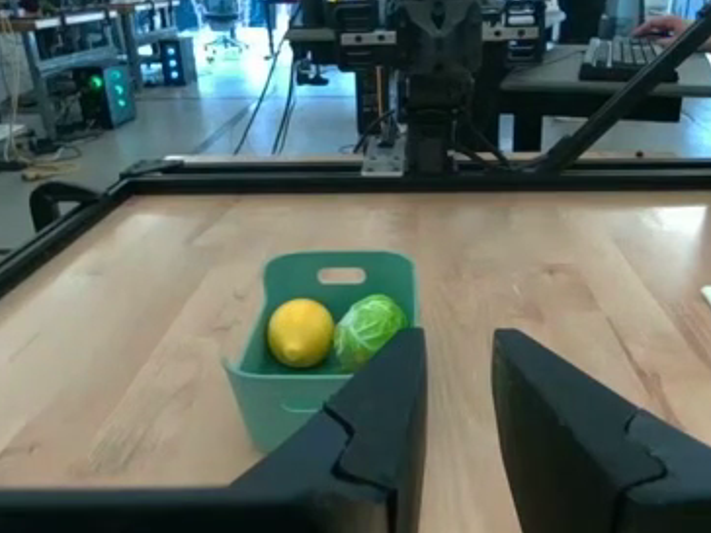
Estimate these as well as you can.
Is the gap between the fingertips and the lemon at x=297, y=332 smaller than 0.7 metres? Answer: Yes.
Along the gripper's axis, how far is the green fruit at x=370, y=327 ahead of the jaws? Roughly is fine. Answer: Around 0.24 metres.
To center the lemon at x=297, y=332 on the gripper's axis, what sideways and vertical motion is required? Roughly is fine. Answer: 0.08 metres left and 0.12 metres down.
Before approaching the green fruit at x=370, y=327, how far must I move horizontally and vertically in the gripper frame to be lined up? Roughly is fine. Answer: 0.03 metres left and 0.12 metres down.
